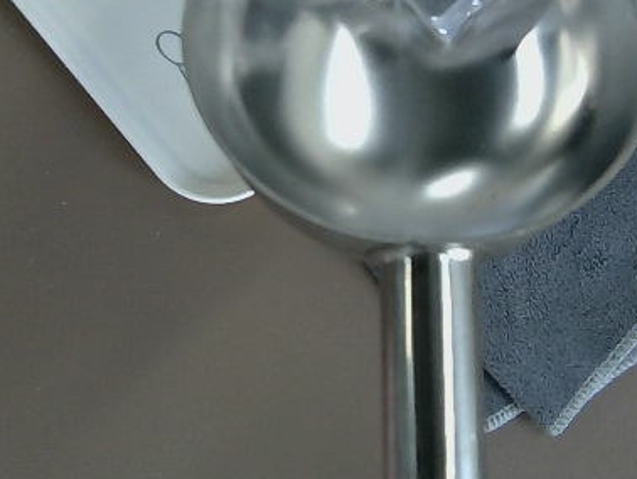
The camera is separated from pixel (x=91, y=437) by 35.5 centimetres.
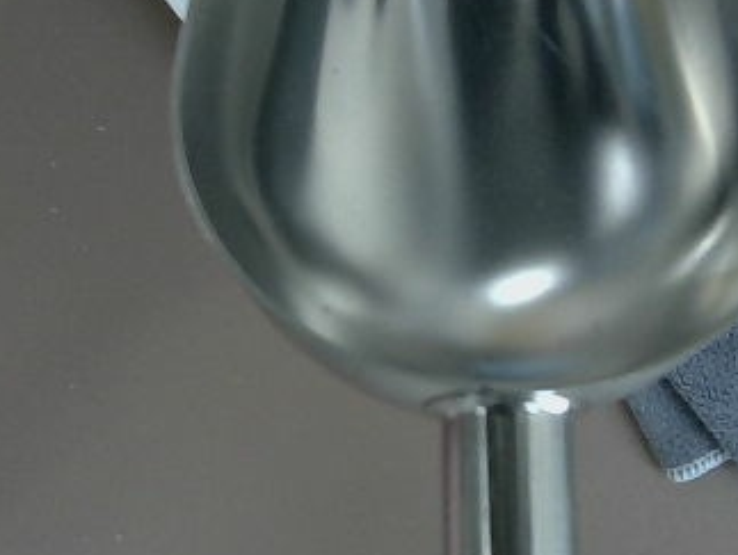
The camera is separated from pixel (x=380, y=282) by 11.2 centimetres.
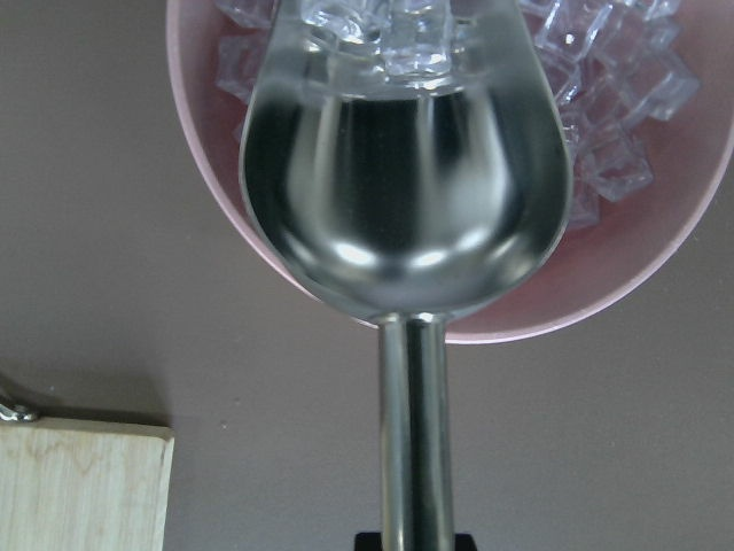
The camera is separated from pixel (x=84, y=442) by 23.7 centimetres.
